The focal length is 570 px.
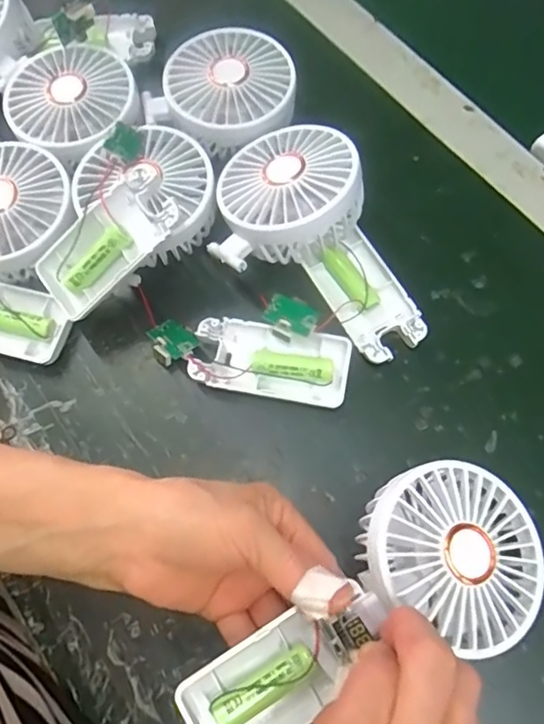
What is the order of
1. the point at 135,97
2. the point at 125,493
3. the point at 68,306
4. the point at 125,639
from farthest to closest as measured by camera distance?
1. the point at 135,97
2. the point at 68,306
3. the point at 125,639
4. the point at 125,493

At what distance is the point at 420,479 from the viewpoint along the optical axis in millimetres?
273

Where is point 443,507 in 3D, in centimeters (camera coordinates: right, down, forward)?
(8.1, 6.9, 26.9)

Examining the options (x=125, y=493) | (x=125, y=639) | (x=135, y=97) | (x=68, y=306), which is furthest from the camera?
(x=135, y=97)

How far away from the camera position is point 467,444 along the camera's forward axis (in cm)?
33.2

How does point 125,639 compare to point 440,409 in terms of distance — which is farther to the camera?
point 440,409

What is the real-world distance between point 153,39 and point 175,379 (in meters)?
0.278

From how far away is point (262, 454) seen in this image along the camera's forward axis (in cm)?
33.4

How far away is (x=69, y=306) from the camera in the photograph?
1.103 feet

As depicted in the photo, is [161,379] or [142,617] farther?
[161,379]

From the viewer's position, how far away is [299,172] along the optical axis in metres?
0.332

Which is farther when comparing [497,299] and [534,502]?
[497,299]

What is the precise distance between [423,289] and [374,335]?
0.048m

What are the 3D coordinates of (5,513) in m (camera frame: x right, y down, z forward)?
(-0.124, 0.071, 0.265)

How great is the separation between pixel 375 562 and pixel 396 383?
0.397 ft

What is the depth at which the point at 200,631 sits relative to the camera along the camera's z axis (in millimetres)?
302

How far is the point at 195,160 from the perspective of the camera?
357 mm

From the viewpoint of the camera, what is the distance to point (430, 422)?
1.100 ft

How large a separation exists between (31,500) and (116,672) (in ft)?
0.353

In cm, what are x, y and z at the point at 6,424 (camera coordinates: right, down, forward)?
(-16.1, 3.8, 34.3)

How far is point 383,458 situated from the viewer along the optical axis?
32.9 centimetres

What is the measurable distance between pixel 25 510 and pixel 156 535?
0.065 metres

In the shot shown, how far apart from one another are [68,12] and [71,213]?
14.5cm
